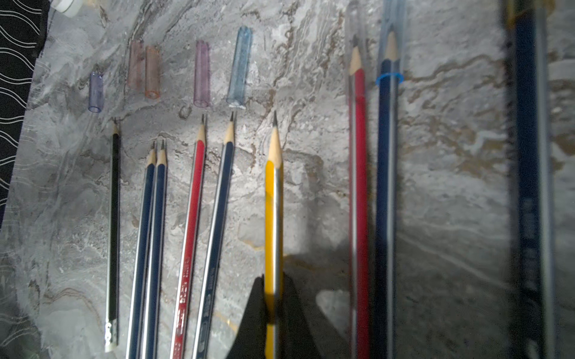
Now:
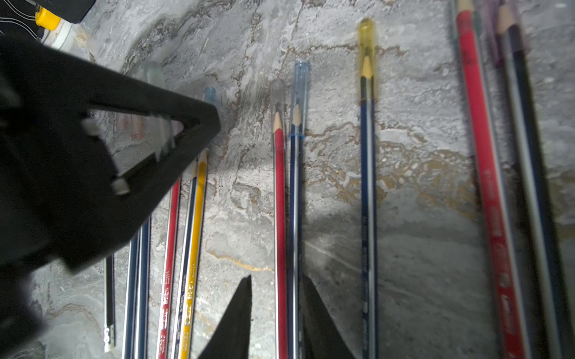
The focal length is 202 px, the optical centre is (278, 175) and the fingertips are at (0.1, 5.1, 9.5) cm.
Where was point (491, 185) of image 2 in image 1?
out of view
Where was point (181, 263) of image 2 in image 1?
[206, 253]
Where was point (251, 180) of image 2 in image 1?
[308, 146]
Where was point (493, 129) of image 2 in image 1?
out of view
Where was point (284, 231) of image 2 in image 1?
[364, 217]
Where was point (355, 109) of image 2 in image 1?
[494, 35]
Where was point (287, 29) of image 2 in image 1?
out of view
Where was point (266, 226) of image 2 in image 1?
[331, 209]
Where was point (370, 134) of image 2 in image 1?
[541, 63]
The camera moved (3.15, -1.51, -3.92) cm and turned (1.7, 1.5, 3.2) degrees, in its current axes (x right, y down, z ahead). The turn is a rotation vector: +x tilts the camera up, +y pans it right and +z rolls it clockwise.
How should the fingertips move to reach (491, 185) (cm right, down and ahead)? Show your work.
Same point in image 1: out of view, so can't triangulate
Estimated depth: about 8.2 cm
Right of the camera = (x - centre x) * depth / focal length = (491 - 278) * 8.2 / 202 = 8.6 cm
Down from the camera = (y - centre y) * depth / focal length = (185 - 175) * 8.2 / 202 = 0.4 cm
From the fingertips = (right, down, depth) - fingertips = (8.6, 0.4, 8.2) - (0.1, 5.1, 9.5) = (8.5, -4.7, -1.3) cm
Between the fingers? no
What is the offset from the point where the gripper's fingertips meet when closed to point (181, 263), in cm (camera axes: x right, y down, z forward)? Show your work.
Same point in image 1: (206, 253)
Lens distortion: small
Without the rotation = (206, 253) rotated by (-1.7, -1.5, -3.2) degrees = (204, 265)
Parallax in x = 204 - 181 = 23 px
Pixels from centre = 204 - 278 = -74 px
Depth = (focal length * move right - pixels from centre * move ahead) / parallax = (202 * 3.15 - (-74) * (-3.92)) / 23 = (636.3 - 290.08) / 23 = 346.22 / 23 = 15.1 cm
Right of the camera: about -7.2 cm
Down from the camera: about 6.1 cm
From the fingertips = (right, down, depth) - fingertips = (-7.2, 6.1, 15.1) - (0.1, 5.1, 9.5) = (-7.3, 1.0, 5.6) cm
Between the fingers? no
